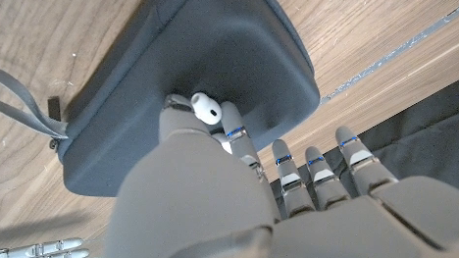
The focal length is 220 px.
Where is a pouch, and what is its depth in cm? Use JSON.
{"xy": [215, 46], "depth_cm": 12.0}
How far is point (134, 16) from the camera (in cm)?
15.8
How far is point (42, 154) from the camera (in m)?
0.253
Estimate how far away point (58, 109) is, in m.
0.202
